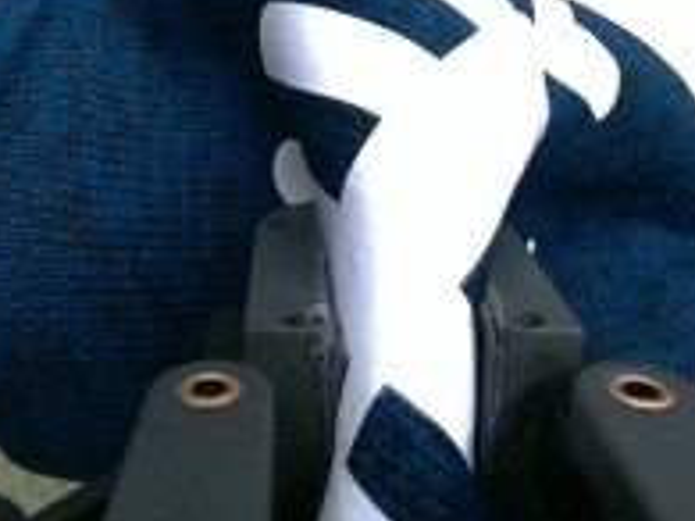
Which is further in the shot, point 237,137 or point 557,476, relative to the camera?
point 237,137

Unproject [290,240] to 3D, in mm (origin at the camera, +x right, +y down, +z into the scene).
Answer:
(-7, -3, 97)

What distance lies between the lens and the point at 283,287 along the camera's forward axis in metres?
0.087

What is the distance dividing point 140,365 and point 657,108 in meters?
0.092

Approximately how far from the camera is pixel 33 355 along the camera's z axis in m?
0.109

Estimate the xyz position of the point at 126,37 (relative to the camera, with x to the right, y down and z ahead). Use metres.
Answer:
(-0.034, -0.034, 0.115)

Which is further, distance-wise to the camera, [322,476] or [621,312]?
[621,312]

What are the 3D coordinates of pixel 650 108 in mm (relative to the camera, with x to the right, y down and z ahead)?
(49, -25, 126)

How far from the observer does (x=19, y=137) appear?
0.354 ft

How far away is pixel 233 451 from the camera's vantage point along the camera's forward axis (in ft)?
0.213

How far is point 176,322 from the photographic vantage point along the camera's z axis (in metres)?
0.115

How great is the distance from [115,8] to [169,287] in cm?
4.3

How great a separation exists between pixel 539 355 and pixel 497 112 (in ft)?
0.093

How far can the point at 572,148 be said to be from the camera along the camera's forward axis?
12.0cm

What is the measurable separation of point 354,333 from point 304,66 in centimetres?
3.2

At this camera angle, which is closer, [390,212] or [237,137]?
[390,212]

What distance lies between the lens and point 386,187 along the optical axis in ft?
0.286

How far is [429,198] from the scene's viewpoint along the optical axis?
3.43 inches

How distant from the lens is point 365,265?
8.6 centimetres

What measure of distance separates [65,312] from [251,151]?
0.118 ft
